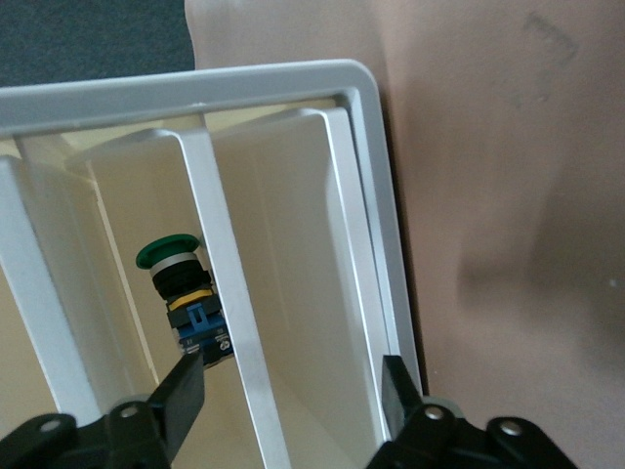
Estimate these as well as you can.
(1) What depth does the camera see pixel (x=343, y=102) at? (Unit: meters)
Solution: 0.176m
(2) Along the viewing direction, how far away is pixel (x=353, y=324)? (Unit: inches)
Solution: 8.2in
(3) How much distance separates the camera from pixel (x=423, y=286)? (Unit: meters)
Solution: 0.193m
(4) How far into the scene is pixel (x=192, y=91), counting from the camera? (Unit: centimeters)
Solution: 14.1cm
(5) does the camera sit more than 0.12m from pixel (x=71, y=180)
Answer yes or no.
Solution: yes
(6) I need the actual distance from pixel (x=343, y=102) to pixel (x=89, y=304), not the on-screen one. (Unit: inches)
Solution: 6.1in
